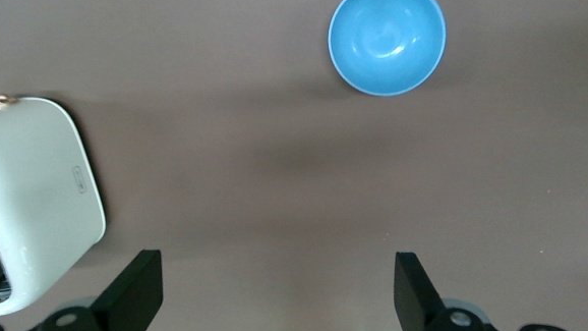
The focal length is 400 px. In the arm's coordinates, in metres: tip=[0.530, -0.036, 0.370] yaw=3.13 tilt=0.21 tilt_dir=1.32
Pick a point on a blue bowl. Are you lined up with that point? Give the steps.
Blue bowl: at (387, 28)
Going straight down, the gripper lands at: (311, 77)
Gap right in the image ≈ 0.094 m
Gap up in the image ≈ 0.063 m
Image right, in the arm's axes = (cos(yaw), sin(yaw)) = (cos(3.13), sin(3.13)) = (-1.000, 0.012)
Image up, in the arm's axes = (-sin(yaw), cos(yaw)) = (-0.012, -1.000)
Move = gap right · image right + gap up · image up = 0.094 · (-1.000, 0.012) + 0.063 · (-0.012, -1.000) = (-0.095, -0.062) m
Target = tip + move = (0.530, -0.036) + (-0.095, -0.062) = (0.435, -0.098) m
Distance to move = √((-0.095)² + (-0.062)²) = 0.113 m
Lined up (within 0.02 m)? 0.113 ≥ 0.02, so no
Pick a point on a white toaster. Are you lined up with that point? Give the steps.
White toaster: at (41, 218)
Going straight down, the gripper lands at: (311, 77)
Gap right in the image ≈ -0.306 m
Gap up in the image ≈ -0.135 m
Image right, in the arm's axes = (cos(yaw), sin(yaw)) = (cos(3.13), sin(3.13)) = (-1.000, 0.012)
Image up, in the arm's axes = (-sin(yaw), cos(yaw)) = (-0.012, -1.000)
Move = gap right · image right + gap up · image up = -0.306 · (-1.000, 0.012) + (-0.135) · (-0.012, -1.000) = (0.308, 0.131) m
Target = tip + move = (0.530, -0.036) + (0.308, 0.131) = (0.838, 0.095) m
Distance to move = √(0.308² + 0.131²) = 0.335 m
Lined up (within 0.02 m)? 0.335 ≥ 0.02, so no
